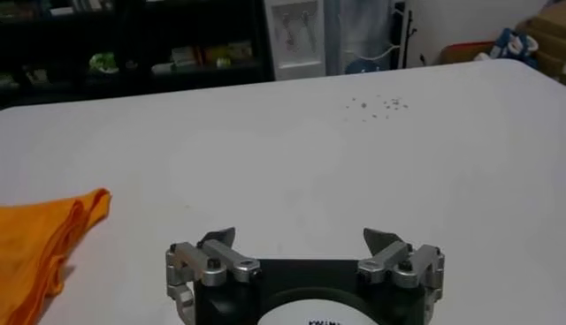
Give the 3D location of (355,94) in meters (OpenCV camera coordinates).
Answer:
(0.134, -0.134, 0.556)

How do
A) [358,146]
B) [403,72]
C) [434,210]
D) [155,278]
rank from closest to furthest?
1. [155,278]
2. [434,210]
3. [358,146]
4. [403,72]

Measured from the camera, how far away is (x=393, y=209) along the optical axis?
32.4cm

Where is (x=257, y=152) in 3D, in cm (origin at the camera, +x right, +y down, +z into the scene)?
(-4.4, -1.7, 44.3)

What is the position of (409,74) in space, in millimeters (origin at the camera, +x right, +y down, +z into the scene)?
(255, -185, 599)

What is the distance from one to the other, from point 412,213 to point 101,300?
0.330 meters

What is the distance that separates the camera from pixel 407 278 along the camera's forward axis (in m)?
0.149

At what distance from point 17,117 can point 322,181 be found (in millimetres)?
736

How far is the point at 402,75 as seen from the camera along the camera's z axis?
1.966 feet

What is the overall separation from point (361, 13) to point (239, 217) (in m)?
1.874

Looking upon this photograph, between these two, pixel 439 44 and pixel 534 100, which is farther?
pixel 439 44

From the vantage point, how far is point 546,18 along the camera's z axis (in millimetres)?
1648

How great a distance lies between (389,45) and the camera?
1.747m

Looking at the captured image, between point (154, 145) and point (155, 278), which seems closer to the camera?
point (155, 278)

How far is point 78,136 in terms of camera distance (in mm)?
555

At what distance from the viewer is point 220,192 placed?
1.245 feet

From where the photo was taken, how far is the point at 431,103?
0.495 m

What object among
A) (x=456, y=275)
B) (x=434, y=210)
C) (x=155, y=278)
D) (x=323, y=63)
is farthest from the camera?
(x=323, y=63)

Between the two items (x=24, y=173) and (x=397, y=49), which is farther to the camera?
(x=397, y=49)

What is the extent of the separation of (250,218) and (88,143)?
1.268 feet

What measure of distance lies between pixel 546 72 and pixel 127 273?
2.102 m

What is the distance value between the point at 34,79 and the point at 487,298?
246.8 centimetres

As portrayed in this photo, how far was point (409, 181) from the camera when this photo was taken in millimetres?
356
